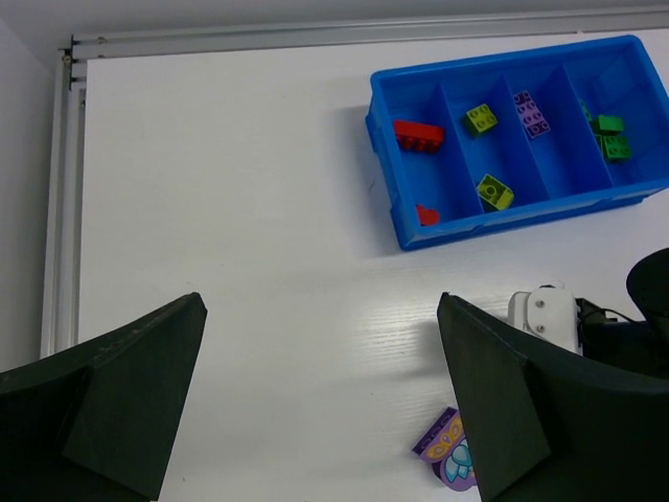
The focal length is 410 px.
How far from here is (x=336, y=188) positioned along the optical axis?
512 mm

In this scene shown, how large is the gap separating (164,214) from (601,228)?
1.797ft

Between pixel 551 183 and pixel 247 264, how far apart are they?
1.311ft

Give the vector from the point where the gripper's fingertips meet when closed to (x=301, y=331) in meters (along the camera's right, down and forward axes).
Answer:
(-0.035, 0.072, 0.315)

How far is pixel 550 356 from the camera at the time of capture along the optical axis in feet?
0.284

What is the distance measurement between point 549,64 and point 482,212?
8.83 inches

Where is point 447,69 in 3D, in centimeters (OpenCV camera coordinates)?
(12.7, -21.0, 47.1)

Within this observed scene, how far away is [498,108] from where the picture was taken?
520 millimetres

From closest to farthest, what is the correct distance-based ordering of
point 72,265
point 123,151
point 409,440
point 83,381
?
point 83,381
point 409,440
point 72,265
point 123,151

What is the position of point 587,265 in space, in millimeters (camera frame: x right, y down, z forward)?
(312, 17, 507)

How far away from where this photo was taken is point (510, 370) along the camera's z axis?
89 mm

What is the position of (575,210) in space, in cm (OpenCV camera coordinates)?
(29.3, -5.0, 50.3)

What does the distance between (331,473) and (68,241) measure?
400 millimetres

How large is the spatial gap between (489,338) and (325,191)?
0.424 meters

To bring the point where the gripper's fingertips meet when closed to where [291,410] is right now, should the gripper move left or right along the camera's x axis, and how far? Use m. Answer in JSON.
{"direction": "left", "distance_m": 0.045}

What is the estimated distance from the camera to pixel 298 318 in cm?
46.8

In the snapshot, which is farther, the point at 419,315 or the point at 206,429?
the point at 419,315

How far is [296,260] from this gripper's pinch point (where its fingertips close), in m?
0.339

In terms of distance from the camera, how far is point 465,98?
538mm

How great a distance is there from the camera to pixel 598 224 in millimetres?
523

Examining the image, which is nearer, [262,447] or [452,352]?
[452,352]

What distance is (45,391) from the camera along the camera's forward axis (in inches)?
2.73

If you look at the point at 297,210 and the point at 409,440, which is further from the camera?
the point at 297,210

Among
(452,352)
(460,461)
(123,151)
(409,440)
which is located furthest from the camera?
(123,151)

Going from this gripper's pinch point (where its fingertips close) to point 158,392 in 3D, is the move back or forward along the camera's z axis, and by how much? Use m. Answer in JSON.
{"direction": "back", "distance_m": 0.037}

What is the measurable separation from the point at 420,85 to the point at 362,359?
0.329 m

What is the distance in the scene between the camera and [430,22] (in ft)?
1.971
